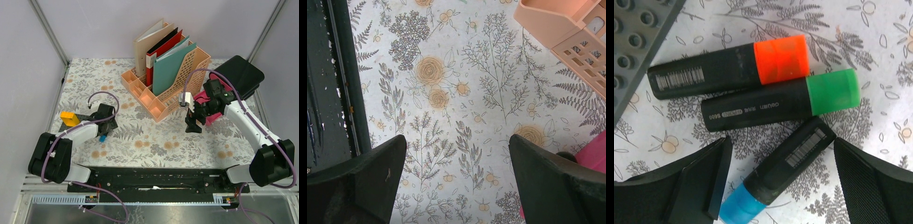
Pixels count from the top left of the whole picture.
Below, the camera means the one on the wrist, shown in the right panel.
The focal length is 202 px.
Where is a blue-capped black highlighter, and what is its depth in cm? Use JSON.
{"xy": [781, 165], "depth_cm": 14.0}
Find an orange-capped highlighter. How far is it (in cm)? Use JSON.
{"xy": [725, 68], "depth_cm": 12.6}
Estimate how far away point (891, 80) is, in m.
0.14
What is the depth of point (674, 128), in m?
0.15
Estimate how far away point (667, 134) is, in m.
0.15
